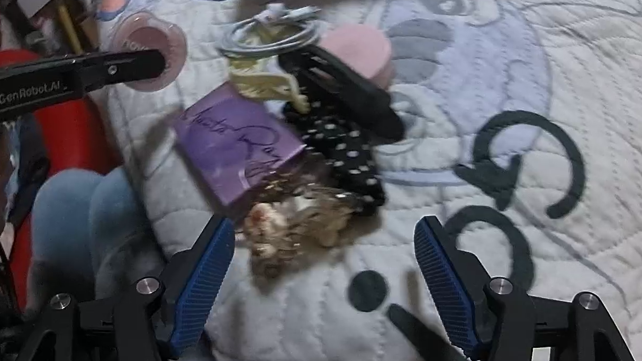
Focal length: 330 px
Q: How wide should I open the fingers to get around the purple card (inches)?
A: 2.0 in
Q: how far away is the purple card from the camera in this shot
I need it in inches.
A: 6.7 in
